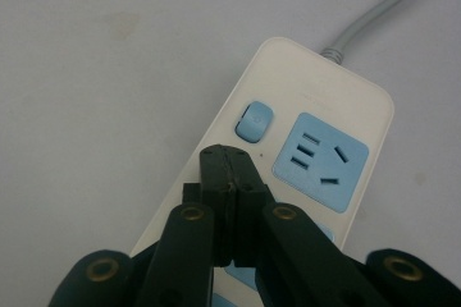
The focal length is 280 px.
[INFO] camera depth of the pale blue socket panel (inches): 4.6
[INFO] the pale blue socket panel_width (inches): 1.3
